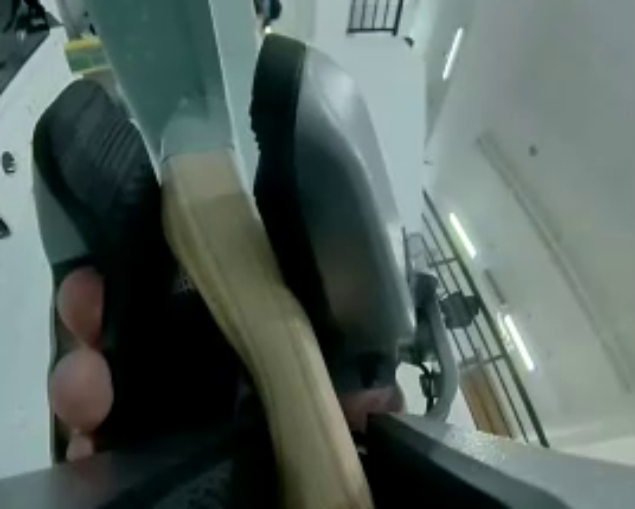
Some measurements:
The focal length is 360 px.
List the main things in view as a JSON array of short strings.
["curved wooden piece", "pale blue-green flat piece", "two dark gripper jaws", "fingertips", "black metal railing", "ceiling lights", "white wall"]
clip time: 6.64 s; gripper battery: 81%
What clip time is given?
6.64 s
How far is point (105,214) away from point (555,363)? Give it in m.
roughly 6.51 m
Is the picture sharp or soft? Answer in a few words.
Rather soft and slightly blurry
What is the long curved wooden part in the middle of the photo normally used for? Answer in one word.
Holding
